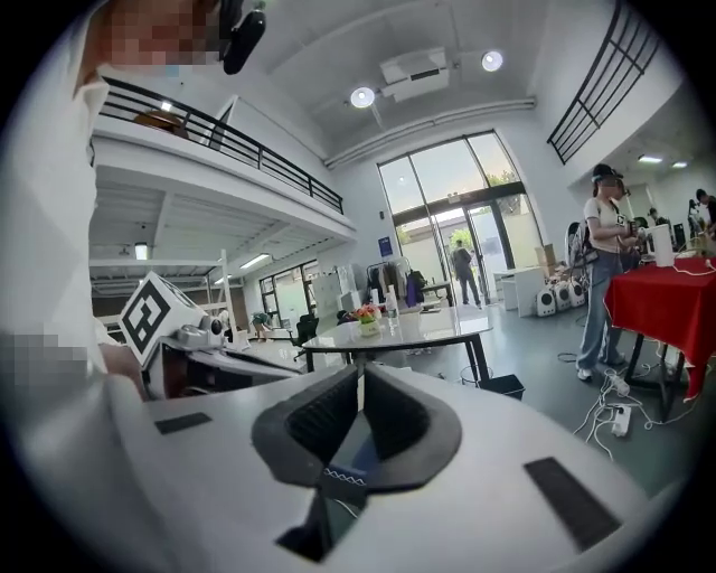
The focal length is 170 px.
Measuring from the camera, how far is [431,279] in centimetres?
394.8

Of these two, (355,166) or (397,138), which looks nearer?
(397,138)

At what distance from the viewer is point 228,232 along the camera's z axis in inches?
110.02

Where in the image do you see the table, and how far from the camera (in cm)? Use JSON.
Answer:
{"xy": [413, 328], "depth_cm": 97.6}

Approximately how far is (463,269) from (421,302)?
133.1 cm

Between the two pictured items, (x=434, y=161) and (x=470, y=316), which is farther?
(x=434, y=161)

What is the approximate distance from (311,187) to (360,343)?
3.639 metres

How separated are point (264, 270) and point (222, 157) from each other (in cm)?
487.6

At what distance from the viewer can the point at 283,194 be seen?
2289 mm

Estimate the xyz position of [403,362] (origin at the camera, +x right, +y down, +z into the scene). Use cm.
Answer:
(57.5, 106.1, 205.1)

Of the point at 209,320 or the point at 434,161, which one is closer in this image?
the point at 209,320

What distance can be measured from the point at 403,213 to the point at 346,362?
378.9 centimetres

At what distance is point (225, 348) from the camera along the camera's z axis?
16.3 centimetres

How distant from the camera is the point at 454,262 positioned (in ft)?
12.191

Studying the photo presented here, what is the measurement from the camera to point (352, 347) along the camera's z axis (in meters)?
0.891

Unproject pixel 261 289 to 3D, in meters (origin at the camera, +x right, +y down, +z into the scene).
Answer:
(-3.645, 0.309, 5.771)

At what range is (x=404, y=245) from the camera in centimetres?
420.1

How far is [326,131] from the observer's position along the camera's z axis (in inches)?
152.87
